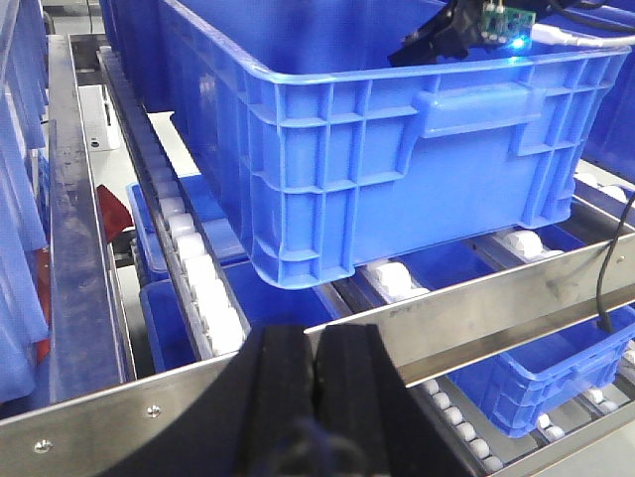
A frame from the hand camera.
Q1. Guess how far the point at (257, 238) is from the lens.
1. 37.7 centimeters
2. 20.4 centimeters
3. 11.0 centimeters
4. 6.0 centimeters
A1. 1

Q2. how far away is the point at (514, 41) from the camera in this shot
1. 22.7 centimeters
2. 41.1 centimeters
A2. 2

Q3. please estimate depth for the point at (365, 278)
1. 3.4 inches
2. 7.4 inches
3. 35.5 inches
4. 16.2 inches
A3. 4

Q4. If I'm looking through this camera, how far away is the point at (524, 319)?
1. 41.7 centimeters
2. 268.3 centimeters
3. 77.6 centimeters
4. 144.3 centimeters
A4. 1

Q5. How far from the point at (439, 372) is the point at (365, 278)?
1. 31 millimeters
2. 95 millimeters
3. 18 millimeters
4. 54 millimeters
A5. 2

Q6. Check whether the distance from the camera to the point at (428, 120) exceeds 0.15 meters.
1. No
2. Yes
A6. 2

